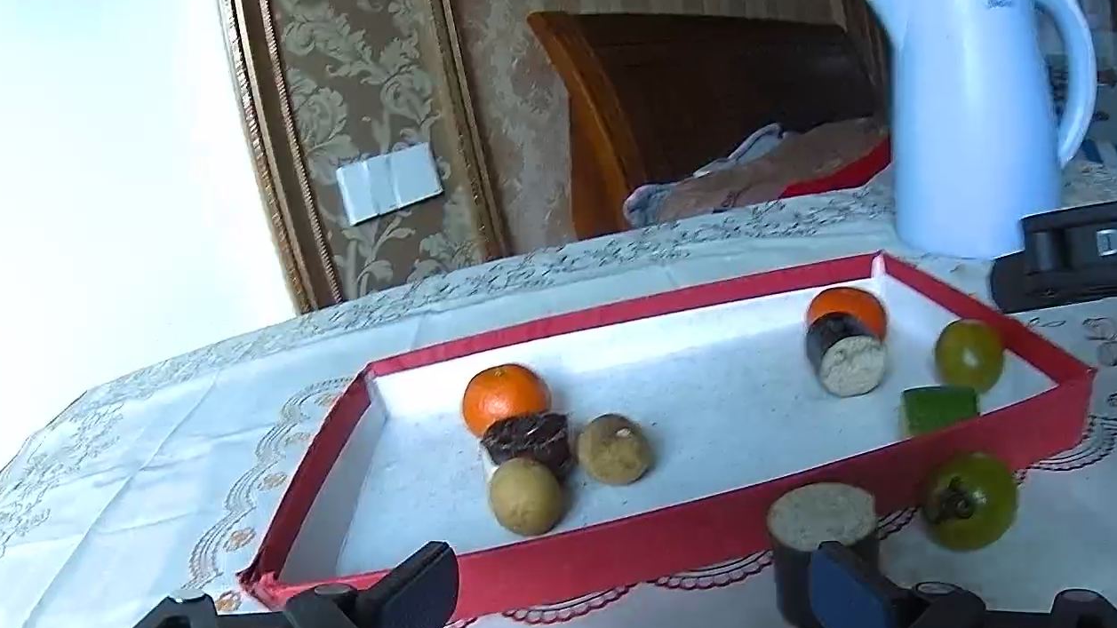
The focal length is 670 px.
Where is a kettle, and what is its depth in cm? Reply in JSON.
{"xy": [979, 143], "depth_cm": 42.7}
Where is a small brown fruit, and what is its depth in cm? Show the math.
Position in the image: (614, 452)
Edge pixels: (594, 419), (633, 482)
Size in pixels = √((633 − 594)² + (482 − 419)²) = 74 px
Actual size ≈ 2.9 cm
Distance from the camera = focal length × actual size ÷ size in pixels = 670 × 2.9 ÷ 74 = 26.3 cm
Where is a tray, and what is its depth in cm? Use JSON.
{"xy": [708, 364], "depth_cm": 35.4}
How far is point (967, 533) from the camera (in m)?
0.192
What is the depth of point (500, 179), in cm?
119.0
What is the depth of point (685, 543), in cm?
20.8
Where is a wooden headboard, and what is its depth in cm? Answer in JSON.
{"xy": [664, 91], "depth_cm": 138.3}
